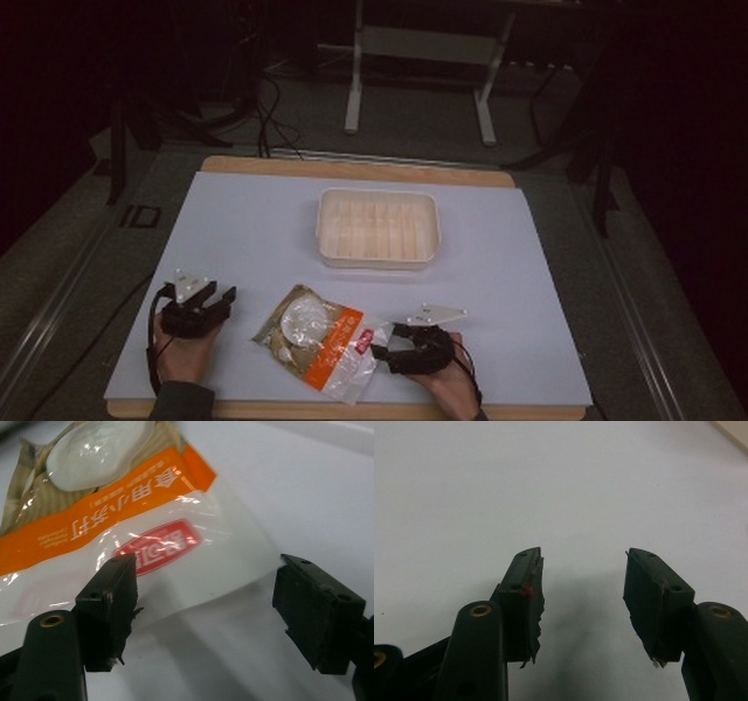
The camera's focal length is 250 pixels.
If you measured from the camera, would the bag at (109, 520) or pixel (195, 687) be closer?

Pixel (195, 687)

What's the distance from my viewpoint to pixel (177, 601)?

~122 millimeters

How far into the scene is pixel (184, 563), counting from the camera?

~119 millimeters

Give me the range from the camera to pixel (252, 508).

~143 millimeters

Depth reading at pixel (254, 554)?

~126 millimeters

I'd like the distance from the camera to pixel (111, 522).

~152 millimeters

